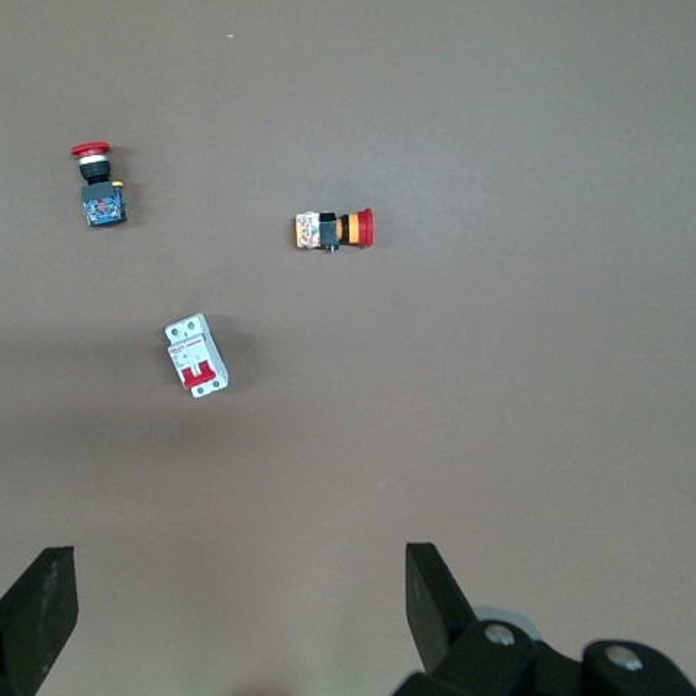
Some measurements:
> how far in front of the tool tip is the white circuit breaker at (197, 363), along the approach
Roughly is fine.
Approximately 15 in.
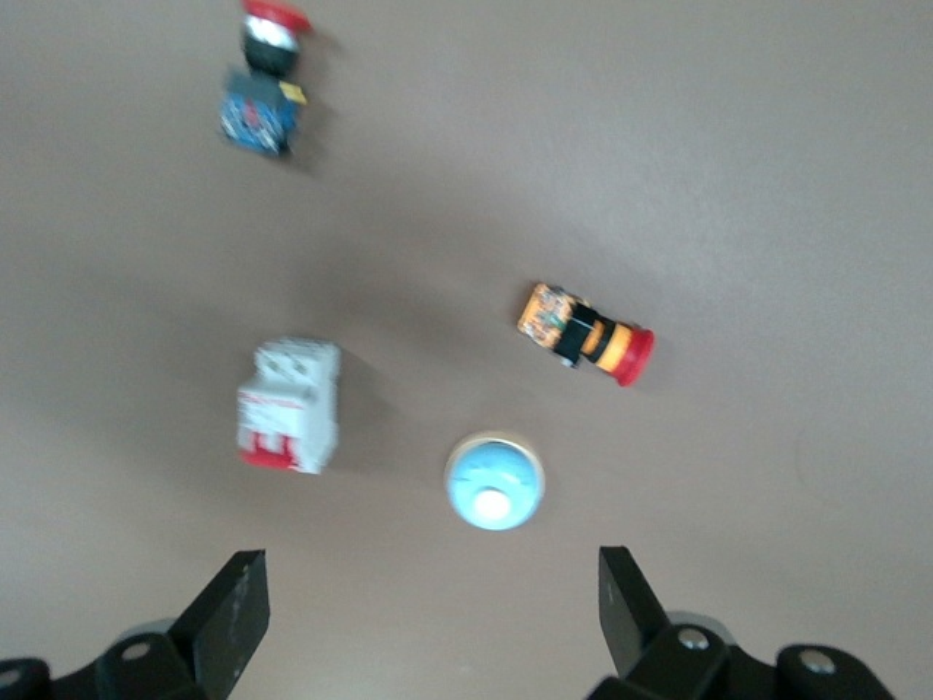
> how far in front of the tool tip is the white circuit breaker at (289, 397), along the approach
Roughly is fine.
Approximately 7 in.
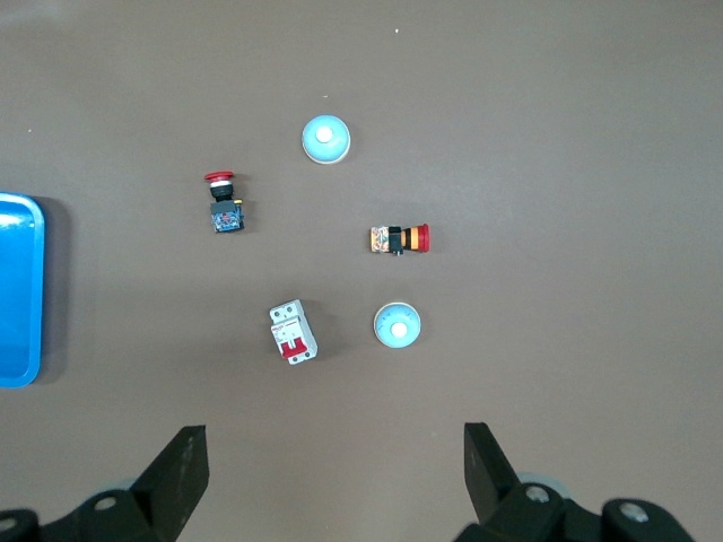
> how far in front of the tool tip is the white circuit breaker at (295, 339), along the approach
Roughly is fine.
Approximately 15 in.
